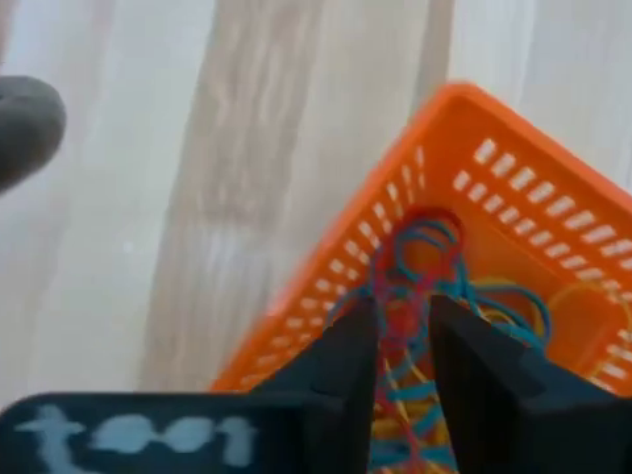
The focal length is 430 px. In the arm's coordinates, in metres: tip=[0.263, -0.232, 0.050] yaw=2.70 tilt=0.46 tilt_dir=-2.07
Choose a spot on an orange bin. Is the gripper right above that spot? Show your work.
Orange bin: pixel (558, 229)
Spot straight below the gripper: (391, 307)
Offset right in the image ≈ 0.052 m
Offset up in the image ≈ 0.025 m
Image right, in the arm's axes = (cos(yaw), sin(yaw)) = (cos(2.70), sin(2.70)) = (-0.904, 0.427)
Image up, in the arm's axes = (-sin(yaw), cos(yaw)) = (-0.427, -0.904)
Move = offset right · image right + offset up · image up = 0.052 · (-0.904, 0.427) + 0.025 · (-0.427, -0.904) = (-0.058, 0.000) m
New position = tip + move = (0.263, -0.232) + (-0.058, 0.000) = (0.205, -0.232) m
Length of the move = √((-0.058)² + 0.000²) = 0.058 m
Lined up (within 0.02 m)? 0.058 ≥ 0.02, so no
